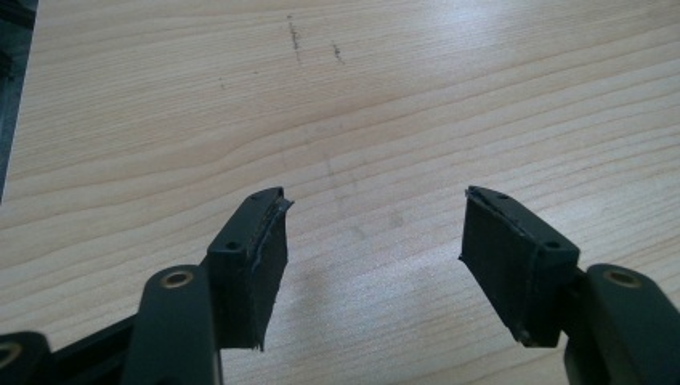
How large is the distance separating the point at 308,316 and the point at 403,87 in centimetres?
11.9

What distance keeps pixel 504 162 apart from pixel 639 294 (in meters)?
0.101

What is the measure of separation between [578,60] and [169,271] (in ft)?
0.690

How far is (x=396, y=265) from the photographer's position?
13.6 centimetres

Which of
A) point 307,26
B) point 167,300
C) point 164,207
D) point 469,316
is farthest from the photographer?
point 307,26

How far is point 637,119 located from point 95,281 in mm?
249

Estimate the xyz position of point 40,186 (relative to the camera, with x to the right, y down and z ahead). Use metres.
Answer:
(-0.140, -0.003, 0.161)

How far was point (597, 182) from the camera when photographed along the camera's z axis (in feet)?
0.485

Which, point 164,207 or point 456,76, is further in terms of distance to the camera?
point 456,76

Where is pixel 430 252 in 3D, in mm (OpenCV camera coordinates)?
(36, 24, 138)

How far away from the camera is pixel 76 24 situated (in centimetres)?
21.3

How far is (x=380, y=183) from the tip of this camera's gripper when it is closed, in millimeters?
42

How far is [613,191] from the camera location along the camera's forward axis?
14.5 centimetres

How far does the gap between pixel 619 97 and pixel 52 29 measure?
12.59 inches

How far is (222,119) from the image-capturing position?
0.174 m

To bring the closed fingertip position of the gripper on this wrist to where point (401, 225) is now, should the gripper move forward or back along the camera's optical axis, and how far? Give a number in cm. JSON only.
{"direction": "forward", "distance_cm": 3.2}

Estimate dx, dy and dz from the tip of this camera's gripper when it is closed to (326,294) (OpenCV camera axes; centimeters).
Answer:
(-1.5, 3.7, 2.1)

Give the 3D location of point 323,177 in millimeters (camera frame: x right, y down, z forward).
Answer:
(-8, -7, 156)

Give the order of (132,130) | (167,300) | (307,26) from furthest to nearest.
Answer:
(307,26) > (132,130) > (167,300)

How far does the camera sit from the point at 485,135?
6.35 inches

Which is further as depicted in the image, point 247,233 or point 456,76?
point 456,76

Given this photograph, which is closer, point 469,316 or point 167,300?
point 167,300

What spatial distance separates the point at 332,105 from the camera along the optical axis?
0.174 meters

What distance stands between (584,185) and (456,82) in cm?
7.5

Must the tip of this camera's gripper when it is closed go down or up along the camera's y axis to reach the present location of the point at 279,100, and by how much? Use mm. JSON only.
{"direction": "up", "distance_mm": 49}

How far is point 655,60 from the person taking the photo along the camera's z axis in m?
0.177

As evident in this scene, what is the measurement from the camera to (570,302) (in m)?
0.069
